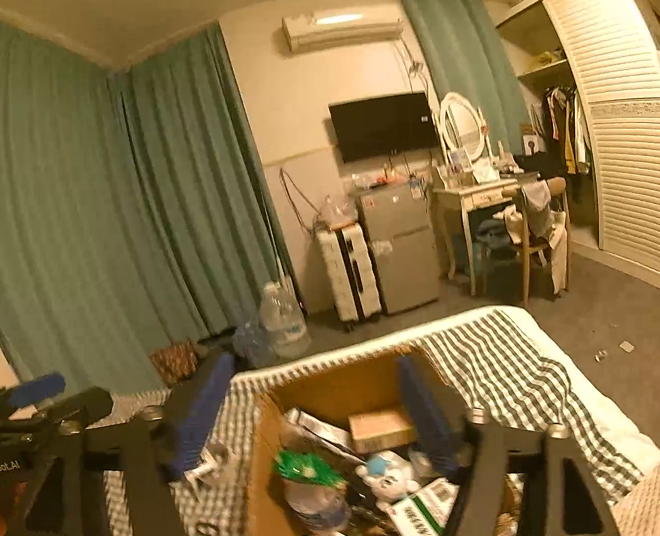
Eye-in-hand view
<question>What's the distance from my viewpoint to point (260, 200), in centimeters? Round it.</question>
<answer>About 208 centimeters.</answer>
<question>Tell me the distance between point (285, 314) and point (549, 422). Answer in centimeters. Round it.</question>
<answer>They're about 152 centimeters apart.</answer>
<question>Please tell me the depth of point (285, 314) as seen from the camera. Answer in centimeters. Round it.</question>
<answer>Around 172 centimeters.</answer>
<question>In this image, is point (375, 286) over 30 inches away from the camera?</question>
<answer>yes</answer>
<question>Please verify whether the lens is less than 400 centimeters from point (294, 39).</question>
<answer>yes</answer>
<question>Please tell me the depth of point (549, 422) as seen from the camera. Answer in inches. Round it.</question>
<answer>It's about 12 inches away.</answer>
